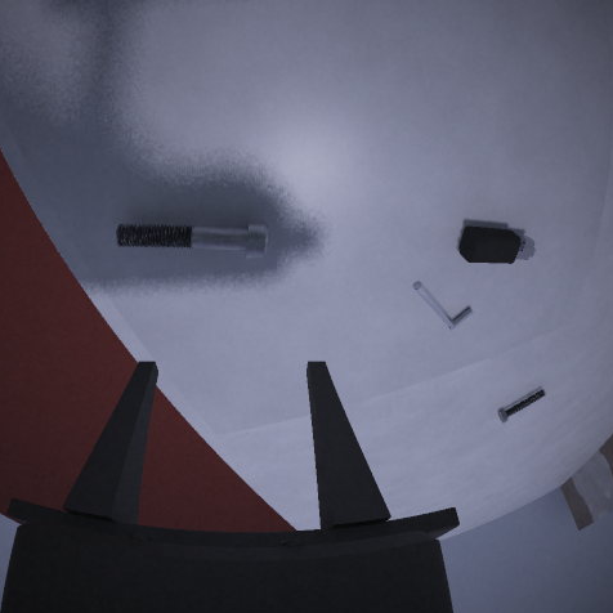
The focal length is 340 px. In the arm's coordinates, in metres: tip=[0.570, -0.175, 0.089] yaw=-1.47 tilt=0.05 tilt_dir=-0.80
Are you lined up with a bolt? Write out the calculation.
Bolt: at (197, 237)
Going straight down, the gripper lands at: (232, 285)
Gap right in the picture ≈ -0.012 m
Gap up in the picture ≈ 0.032 m
Picture right, in the arm's axes = (cos(yaw), sin(yaw)) = (cos(-1.47), sin(-1.47)) = (0.101, -0.995)
Picture up, in the arm's axes = (-sin(yaw), cos(yaw)) = (0.995, 0.101)
Move = gap right × picture right + gap up × picture up = -0.012 × (0.101, -0.995) + 0.032 × (0.995, 0.101) = (0.031, 0.015) m
Target = tip + move = (0.570, -0.175) + (0.031, 0.015) = (0.601, -0.160) m
Length of the move = √(0.031² + 0.015²) = 0.034 m
Lined up (within 0.02 m)? 0.034 ≥ 0.02, so no
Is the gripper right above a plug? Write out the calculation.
Plug: at (495, 245)
Going straight down, the gripper lands at: (232, 285)
Gap right in the picture ≈ 0.128 m
Gap up in the picture ≈ 0.031 m
Picture right, in the arm's axes = (cos(yaw), sin(yaw)) = (cos(-1.47), sin(-1.47)) = (0.101, -0.995)
Picture up, in the arm's axes = (-sin(yaw), cos(yaw)) = (0.995, 0.101)
Move = gap right × picture right + gap up × picture up = 0.128 × (0.101, -0.995) + 0.031 × (0.995, 0.101) = (0.044, -0.124) m
Target = tip + move = (0.570, -0.175) + (0.044, -0.124) = (0.614, -0.299) m
Length of the move = √(0.044² + (-0.124)²) = 0.132 m
Lined up (within 0.02 m)? 0.132 ≥ 0.02, so no
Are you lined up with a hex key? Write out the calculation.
Hex key: at (439, 308)
Going straight down, the gripper lands at: (232, 285)
Gap right in the picture ≈ 0.114 m
Gap up in the picture ≈ -0.016 m
Picture right, in the arm's axes = (cos(yaw), sin(yaw)) = (cos(-1.47), sin(-1.47)) = (0.101, -0.995)
Picture up, in the arm's axes = (-sin(yaw), cos(yaw)) = (0.995, 0.101)
Move = gap right × picture right + gap up × picture up = 0.114 × (0.101, -0.995) + (-0.016) × (0.995, 0.101) = (-0.004, -0.115) m
Target = tip + move = (0.570, -0.175) + (-0.004, -0.115) = (0.566, -0.290) m
Length of the move = √((-0.004)² + (-0.115)²) = 0.115 m
Lined up (within 0.02 m)? 0.115 ≥ 0.02, so no
